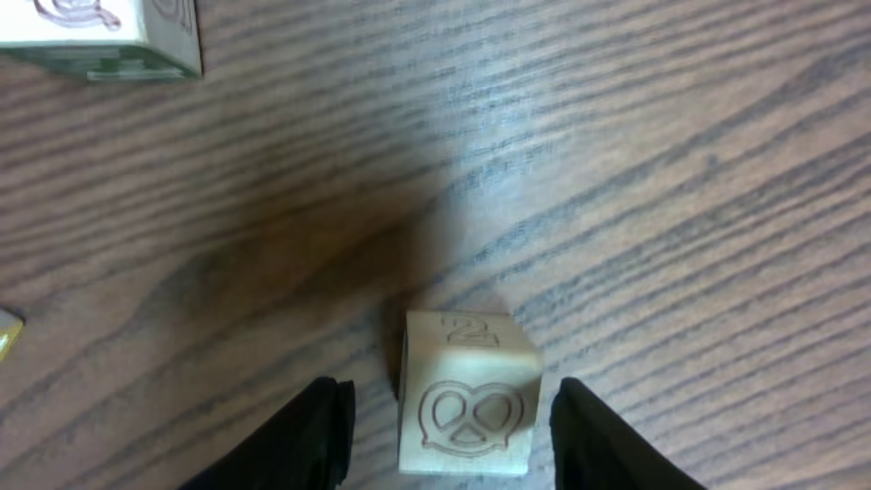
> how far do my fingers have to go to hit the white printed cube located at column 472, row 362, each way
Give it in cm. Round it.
About 1cm right, 1cm up and 0cm forward.
